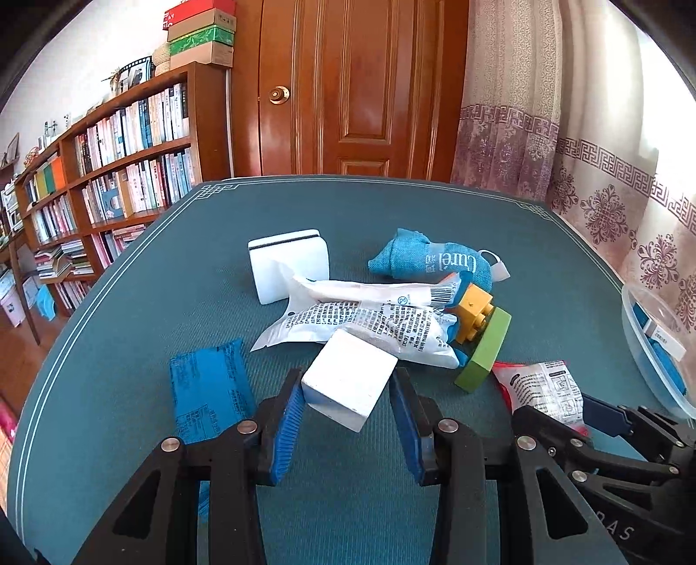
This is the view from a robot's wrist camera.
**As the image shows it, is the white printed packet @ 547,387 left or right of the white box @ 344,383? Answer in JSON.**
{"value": "right"}

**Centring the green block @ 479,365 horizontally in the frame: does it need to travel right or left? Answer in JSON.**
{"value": "left"}

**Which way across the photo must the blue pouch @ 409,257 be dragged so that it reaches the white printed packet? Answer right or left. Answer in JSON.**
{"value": "right"}

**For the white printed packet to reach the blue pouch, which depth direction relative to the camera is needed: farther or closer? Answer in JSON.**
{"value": "farther"}

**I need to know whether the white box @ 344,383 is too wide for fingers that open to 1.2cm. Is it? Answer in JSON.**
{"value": true}

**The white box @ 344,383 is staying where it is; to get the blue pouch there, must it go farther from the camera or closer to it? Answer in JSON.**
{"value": "closer"}

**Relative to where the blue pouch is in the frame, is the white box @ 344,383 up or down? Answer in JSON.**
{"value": "down"}

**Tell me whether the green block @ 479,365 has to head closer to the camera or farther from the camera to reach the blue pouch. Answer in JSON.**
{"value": "farther"}

